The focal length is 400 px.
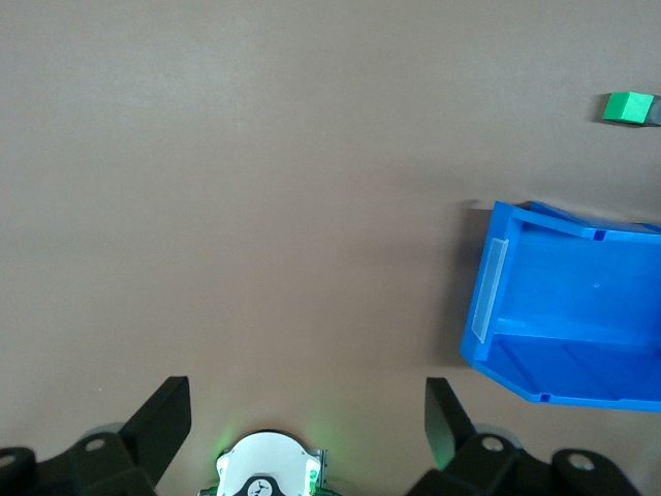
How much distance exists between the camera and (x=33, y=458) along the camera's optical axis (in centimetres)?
10.7

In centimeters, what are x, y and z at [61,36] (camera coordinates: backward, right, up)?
(-50.8, -34.8, 27.6)

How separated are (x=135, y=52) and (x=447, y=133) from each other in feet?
1.399

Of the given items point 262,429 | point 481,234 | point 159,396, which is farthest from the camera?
point 262,429

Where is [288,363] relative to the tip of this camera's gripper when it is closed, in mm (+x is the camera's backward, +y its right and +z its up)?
(-498, -64, -121)

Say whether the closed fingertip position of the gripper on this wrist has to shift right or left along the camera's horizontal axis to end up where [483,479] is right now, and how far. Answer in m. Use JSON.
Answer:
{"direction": "right", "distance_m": 0.044}

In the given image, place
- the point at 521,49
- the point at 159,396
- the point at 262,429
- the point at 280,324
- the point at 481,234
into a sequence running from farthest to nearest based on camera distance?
1. the point at 262,429
2. the point at 280,324
3. the point at 481,234
4. the point at 521,49
5. the point at 159,396

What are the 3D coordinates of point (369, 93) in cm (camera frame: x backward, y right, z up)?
(-53.3, 4.8, 21.2)

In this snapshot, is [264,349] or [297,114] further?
[264,349]

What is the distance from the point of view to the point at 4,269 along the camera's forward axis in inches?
23.86

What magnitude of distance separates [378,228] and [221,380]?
36.7 centimetres

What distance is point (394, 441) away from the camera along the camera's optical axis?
0.716 m

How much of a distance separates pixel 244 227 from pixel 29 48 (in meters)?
0.354

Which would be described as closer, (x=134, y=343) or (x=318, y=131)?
(x=318, y=131)

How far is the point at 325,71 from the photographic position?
1.722 feet

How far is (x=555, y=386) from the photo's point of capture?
0.541 metres

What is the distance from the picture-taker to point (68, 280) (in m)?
0.613

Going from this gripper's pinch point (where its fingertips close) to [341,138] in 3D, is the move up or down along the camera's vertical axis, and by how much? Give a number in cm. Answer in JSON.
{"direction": "up", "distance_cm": 21.8}

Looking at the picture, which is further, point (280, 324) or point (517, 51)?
point (280, 324)

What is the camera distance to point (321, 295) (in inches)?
24.57

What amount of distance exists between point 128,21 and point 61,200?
266 mm

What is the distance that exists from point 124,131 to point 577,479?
610 millimetres

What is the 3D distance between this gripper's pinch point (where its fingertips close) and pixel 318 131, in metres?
0.446

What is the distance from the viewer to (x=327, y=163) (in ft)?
1.844

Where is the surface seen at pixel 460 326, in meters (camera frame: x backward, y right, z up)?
(-0.643, 0.204, -0.118)

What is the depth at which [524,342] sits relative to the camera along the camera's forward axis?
642 mm

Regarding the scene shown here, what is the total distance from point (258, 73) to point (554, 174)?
0.434m
